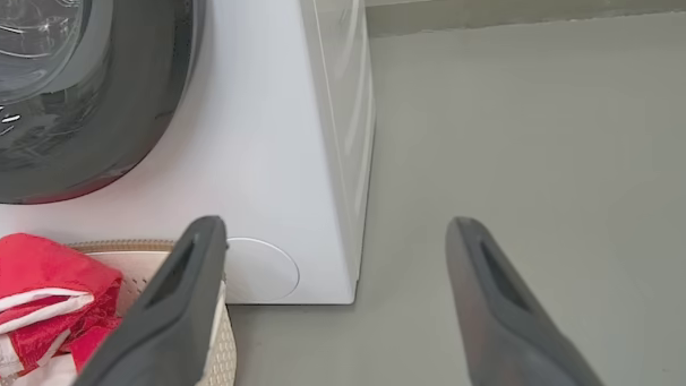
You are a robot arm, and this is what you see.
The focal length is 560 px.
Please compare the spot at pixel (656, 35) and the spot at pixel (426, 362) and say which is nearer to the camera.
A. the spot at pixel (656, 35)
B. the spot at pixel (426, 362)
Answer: B.
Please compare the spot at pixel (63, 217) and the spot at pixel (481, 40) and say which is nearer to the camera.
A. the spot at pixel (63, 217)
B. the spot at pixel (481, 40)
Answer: A.
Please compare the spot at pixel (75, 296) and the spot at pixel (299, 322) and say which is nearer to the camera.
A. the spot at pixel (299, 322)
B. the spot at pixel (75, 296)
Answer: B.
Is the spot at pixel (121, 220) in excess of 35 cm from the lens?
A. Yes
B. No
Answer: A.
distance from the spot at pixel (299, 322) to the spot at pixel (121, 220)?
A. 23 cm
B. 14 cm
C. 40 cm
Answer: A.
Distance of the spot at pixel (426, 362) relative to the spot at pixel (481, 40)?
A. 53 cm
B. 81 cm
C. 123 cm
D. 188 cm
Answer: B.
